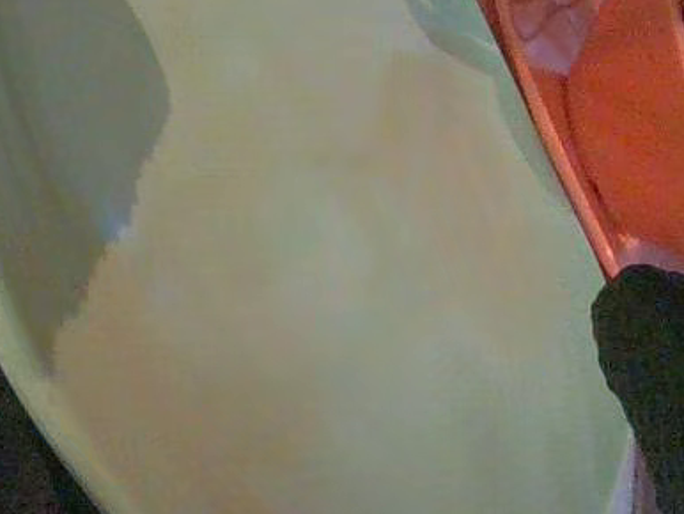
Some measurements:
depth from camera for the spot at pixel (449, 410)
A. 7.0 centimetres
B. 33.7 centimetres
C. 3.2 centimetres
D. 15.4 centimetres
D. 15.4 centimetres
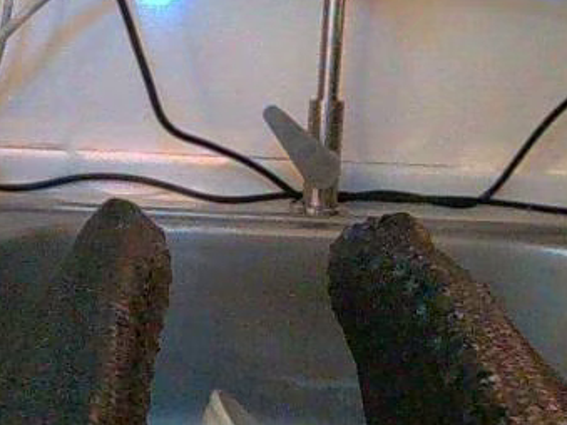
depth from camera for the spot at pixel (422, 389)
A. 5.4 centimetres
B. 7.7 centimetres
B. 7.7 centimetres
